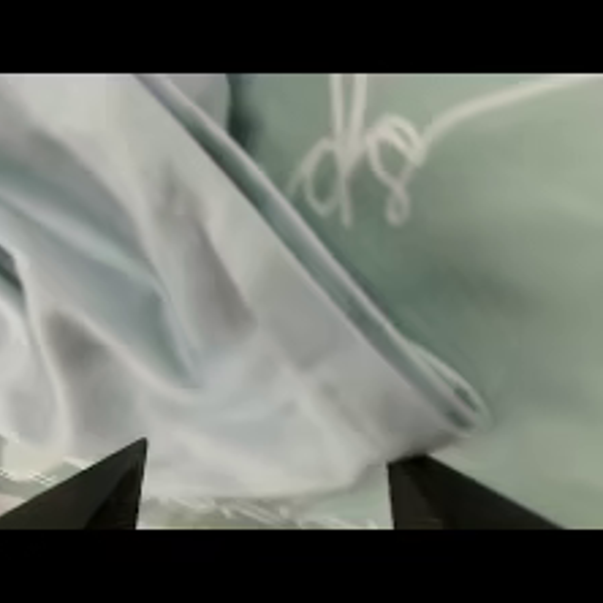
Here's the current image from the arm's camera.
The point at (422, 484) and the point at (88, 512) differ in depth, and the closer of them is the point at (88, 512).
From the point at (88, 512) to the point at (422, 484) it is 8.4 cm.
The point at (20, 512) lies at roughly 13.3 cm from the camera.
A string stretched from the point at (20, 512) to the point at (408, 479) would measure 9.9 cm.
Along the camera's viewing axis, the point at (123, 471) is 16.3 cm out.
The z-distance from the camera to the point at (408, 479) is 17.0 cm.
